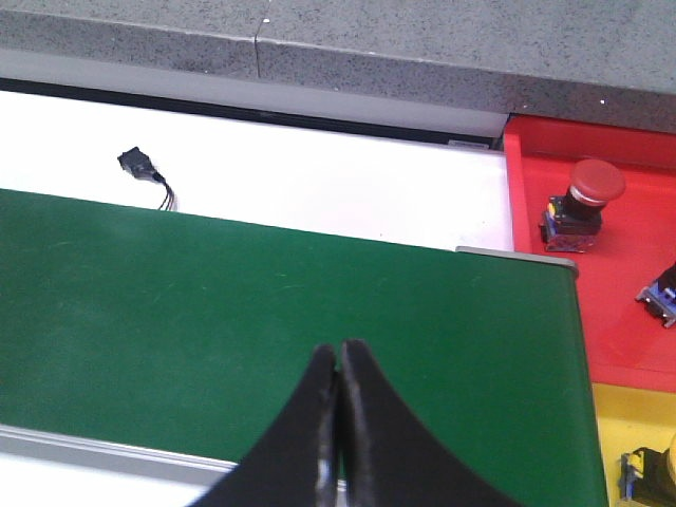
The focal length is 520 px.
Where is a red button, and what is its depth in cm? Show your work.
Pixel: (597, 180)
Edges: (571, 180), (624, 180)
Apparent span = 624 - 571 = 53 px
True span ≈ 3.6 cm
Depth = focal length * true span / apparent span = 520 * 3.6 / 53 = 35.3 cm
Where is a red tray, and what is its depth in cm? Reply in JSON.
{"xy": [630, 348], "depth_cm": 36.5}
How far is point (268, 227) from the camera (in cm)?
33.8
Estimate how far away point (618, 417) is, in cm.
33.3
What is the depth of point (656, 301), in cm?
36.9
